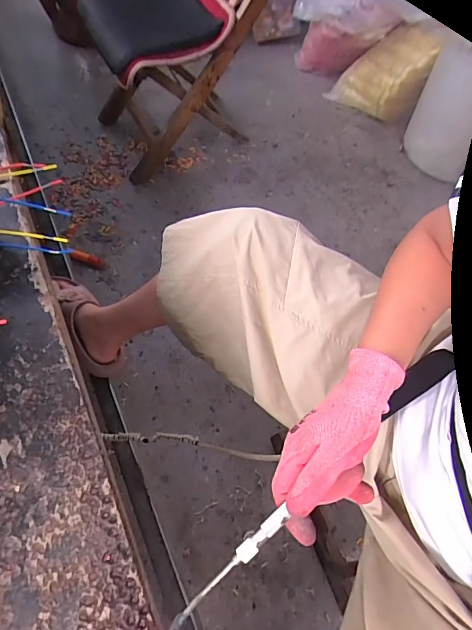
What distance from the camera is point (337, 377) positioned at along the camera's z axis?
51.9cm

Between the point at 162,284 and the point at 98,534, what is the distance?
403 millimetres

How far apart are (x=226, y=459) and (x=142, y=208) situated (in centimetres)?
74.2

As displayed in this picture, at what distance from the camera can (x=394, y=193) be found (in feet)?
4.22

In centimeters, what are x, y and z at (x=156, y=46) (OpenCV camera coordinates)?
(-19.8, -67.1, 101.5)

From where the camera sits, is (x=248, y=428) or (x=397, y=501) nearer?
(x=397, y=501)

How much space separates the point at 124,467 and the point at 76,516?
40.6 cm

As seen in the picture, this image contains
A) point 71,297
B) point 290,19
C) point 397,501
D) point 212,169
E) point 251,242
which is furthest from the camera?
point 290,19

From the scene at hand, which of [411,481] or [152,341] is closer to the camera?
[411,481]

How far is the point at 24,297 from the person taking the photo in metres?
0.45

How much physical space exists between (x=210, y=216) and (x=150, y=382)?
1.643 feet

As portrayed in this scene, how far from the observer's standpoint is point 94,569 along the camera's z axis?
331mm

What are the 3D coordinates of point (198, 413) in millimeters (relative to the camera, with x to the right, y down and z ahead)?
(-88, 231, 948)

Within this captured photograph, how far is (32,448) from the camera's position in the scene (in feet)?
1.23

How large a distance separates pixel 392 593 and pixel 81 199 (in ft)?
3.87

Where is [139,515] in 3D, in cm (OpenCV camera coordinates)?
(-16.7, 34.9, 70.7)

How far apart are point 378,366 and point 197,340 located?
15.49 inches

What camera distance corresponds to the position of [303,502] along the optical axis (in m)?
0.31

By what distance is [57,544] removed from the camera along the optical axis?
1.112 feet

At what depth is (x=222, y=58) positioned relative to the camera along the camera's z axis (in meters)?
1.01

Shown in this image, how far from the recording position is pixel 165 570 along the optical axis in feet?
2.22

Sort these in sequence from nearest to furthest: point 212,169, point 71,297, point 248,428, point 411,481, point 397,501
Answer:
1. point 411,481
2. point 397,501
3. point 71,297
4. point 248,428
5. point 212,169

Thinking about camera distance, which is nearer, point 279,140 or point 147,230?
point 147,230
